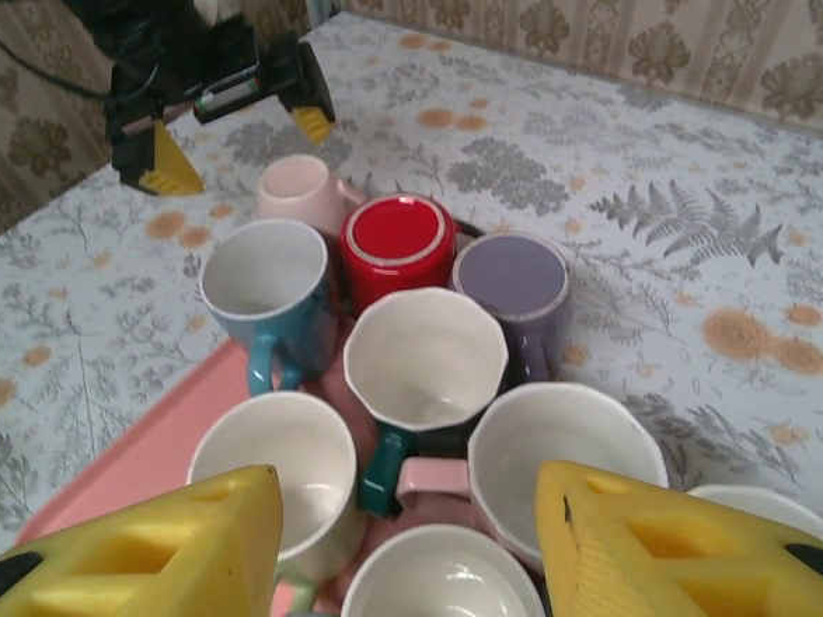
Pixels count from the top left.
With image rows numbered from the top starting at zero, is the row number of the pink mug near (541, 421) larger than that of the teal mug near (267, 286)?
Yes.
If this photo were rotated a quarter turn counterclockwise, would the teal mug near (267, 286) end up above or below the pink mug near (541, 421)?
Below.
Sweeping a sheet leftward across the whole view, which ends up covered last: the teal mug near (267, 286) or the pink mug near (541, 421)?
The teal mug.
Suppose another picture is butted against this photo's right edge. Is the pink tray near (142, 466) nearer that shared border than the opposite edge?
No.
